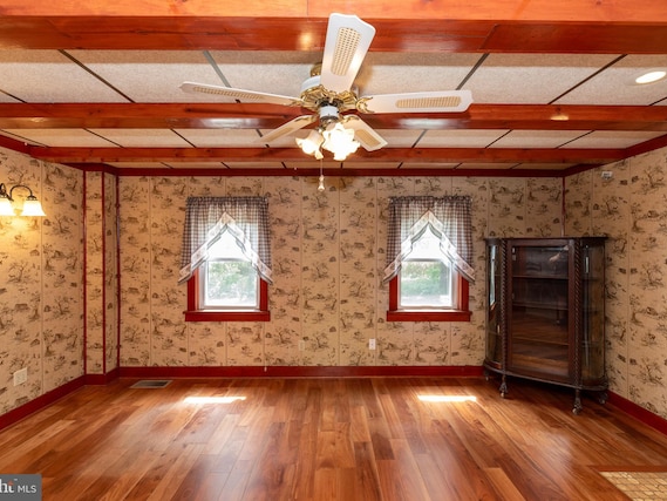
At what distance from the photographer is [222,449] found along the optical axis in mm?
2890

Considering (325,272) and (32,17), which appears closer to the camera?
(32,17)

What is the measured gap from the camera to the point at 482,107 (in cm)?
241

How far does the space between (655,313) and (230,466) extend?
375 cm

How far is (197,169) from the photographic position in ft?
14.6

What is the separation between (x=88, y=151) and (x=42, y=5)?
8.69 feet

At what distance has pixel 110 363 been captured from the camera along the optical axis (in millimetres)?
4356

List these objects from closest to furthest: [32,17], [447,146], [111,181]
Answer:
1. [32,17]
2. [447,146]
3. [111,181]

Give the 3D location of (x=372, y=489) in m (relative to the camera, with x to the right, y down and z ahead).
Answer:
(0.25, 1.56, 2.39)

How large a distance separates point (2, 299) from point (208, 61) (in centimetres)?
293

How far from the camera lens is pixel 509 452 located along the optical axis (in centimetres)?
284

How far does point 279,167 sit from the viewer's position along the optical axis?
170 inches

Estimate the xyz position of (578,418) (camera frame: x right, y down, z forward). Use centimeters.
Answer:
(228, 156, 341)

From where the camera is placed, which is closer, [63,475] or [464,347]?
[63,475]

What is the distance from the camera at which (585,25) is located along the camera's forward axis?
52.3 inches

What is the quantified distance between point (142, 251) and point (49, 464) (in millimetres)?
2381

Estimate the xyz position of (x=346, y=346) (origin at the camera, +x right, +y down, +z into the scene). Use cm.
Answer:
(16, 117, 449)

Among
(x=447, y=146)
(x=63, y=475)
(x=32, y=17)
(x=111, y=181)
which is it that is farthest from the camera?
(x=111, y=181)

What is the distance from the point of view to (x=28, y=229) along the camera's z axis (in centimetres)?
347

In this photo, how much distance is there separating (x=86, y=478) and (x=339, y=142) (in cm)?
281

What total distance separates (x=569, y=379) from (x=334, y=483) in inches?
102

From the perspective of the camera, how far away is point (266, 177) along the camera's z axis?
450 centimetres
